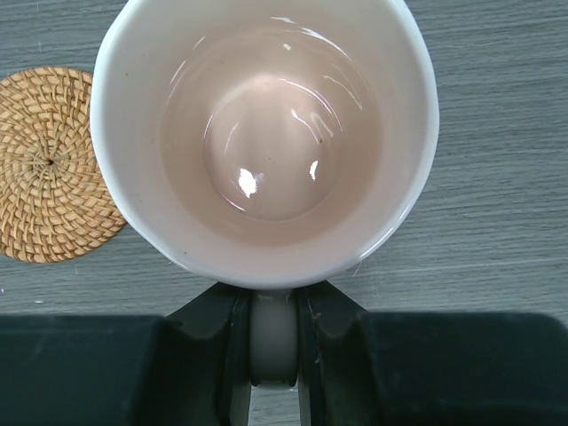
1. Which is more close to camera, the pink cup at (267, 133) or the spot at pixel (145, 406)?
spot at pixel (145, 406)
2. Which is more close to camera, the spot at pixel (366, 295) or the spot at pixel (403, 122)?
spot at pixel (403, 122)
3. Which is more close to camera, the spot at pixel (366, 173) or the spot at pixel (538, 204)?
spot at pixel (366, 173)
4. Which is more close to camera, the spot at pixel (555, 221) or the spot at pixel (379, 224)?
spot at pixel (379, 224)
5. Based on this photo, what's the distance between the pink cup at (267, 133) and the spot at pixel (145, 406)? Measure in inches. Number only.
4.1
